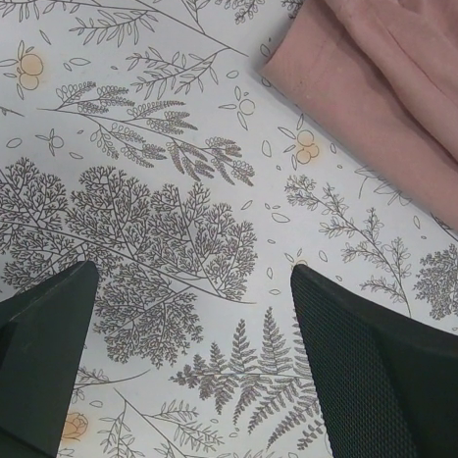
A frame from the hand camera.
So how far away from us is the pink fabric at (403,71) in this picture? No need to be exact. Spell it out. twenty centimetres
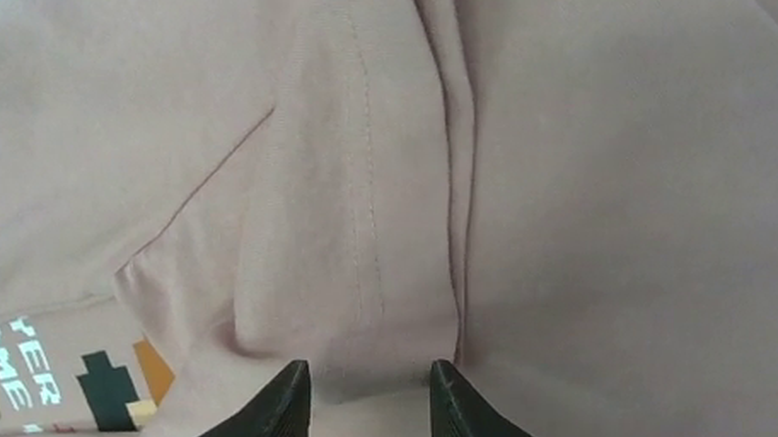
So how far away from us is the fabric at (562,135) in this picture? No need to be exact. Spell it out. fifteen centimetres
